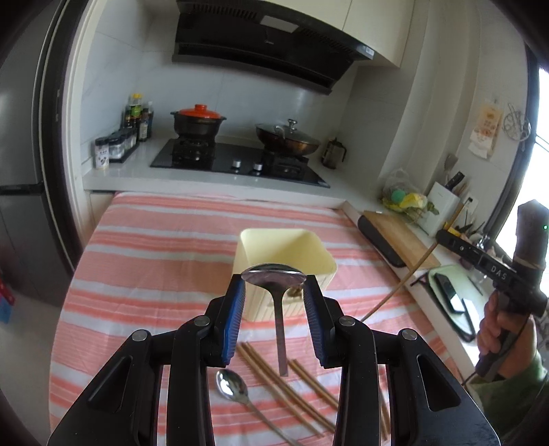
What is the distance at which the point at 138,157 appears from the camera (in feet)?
2.295

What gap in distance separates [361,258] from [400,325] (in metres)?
0.253

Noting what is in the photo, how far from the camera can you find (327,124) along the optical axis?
1.224 meters

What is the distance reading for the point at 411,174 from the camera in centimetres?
92.3

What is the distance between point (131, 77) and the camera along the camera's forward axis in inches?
26.02

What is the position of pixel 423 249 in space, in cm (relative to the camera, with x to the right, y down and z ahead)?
(56.9, 8.5, 64.7)

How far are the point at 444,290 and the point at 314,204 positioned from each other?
0.578 meters

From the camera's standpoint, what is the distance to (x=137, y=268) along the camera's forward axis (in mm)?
376

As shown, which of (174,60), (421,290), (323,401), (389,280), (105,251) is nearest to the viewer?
(323,401)

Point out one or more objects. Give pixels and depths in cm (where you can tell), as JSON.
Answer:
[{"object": "cream square bin", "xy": [285, 247], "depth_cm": 44.4}, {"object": "steel ladle", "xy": [280, 309]}, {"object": "pink striped cloth", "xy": [154, 240], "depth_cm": 45.7}, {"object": "spoon", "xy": [233, 384], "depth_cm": 24.6}]

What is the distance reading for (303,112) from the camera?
3.759 ft

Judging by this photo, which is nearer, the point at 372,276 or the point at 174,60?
the point at 372,276

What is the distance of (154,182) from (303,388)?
0.679m

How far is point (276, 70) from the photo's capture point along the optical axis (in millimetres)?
880

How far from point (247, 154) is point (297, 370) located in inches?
37.25

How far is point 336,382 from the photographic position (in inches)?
11.51

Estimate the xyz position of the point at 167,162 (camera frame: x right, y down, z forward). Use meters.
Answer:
(-0.399, -0.248, 0.709)

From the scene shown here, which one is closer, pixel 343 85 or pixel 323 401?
pixel 323 401
